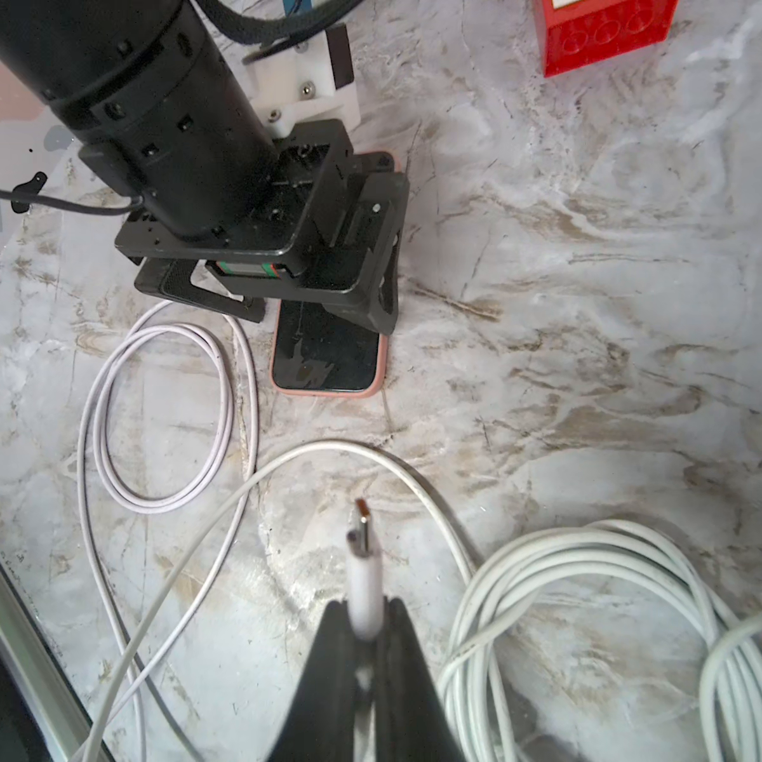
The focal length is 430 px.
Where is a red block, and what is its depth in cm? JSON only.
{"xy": [589, 30], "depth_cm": 23.5}
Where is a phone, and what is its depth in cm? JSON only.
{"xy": [331, 355], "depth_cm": 25.0}
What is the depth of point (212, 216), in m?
0.164
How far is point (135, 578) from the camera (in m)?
0.279
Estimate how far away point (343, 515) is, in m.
0.239
